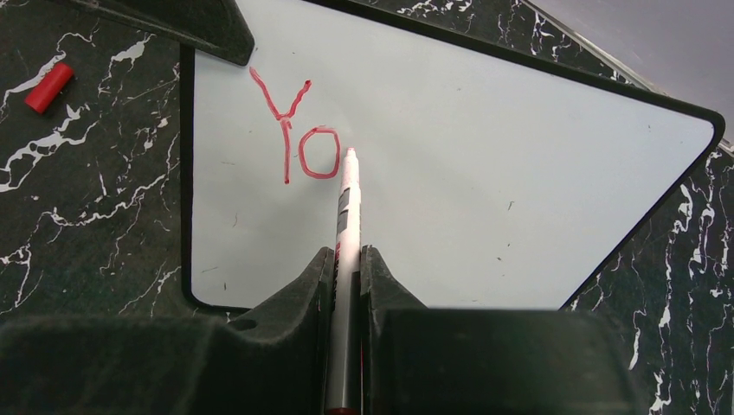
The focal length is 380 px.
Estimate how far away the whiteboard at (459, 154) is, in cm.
22.0
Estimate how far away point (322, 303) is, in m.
0.098
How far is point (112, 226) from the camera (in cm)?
27.3
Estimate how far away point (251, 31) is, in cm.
15.7
